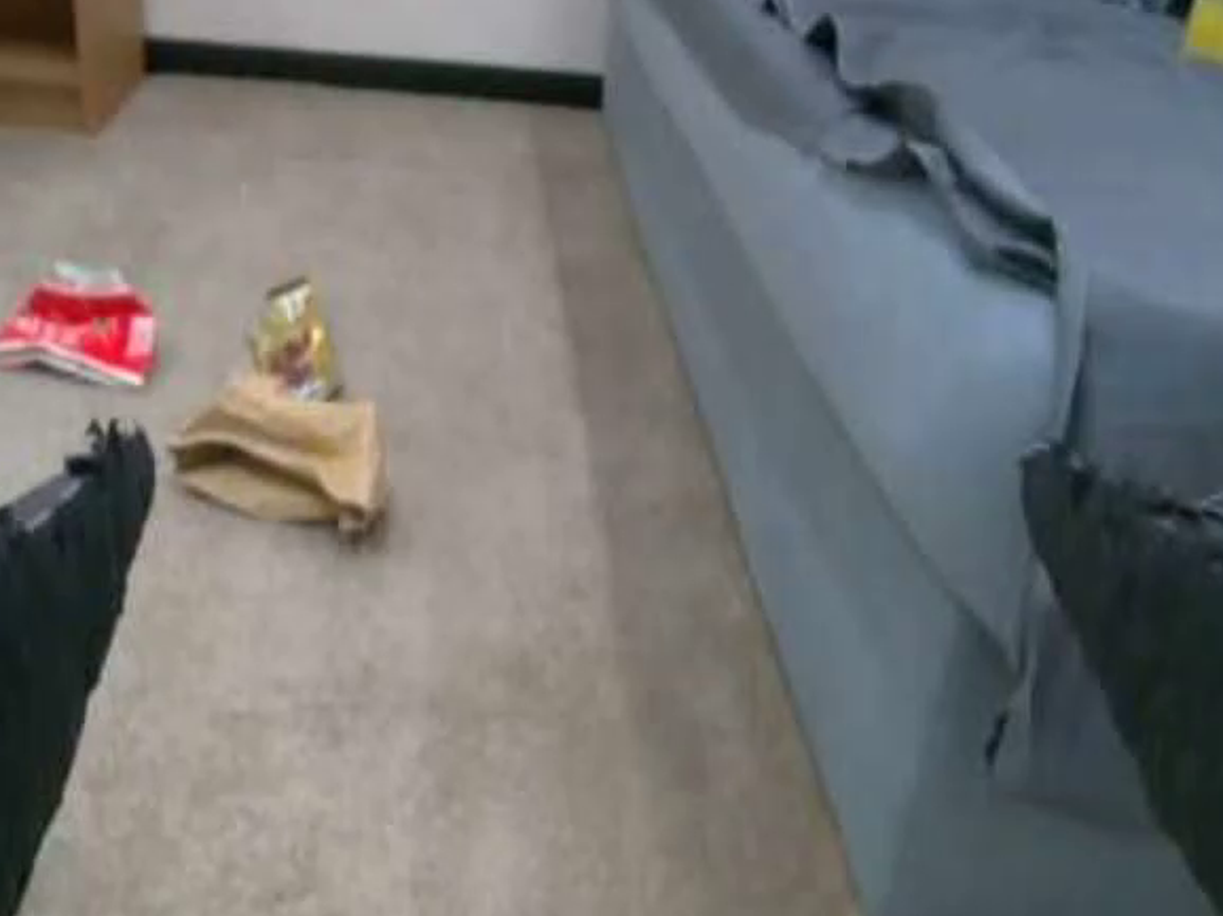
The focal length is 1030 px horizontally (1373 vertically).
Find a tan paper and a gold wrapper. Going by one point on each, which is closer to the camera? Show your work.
Tan paper: pixel (276, 455), depth ~ 83.4 cm
Gold wrapper: pixel (290, 335), depth ~ 105.7 cm
Comparison: 83.4 < 105.7
Answer: tan paper
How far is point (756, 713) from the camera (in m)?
0.726
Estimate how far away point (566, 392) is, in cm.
106.1
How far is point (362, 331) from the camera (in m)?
1.123
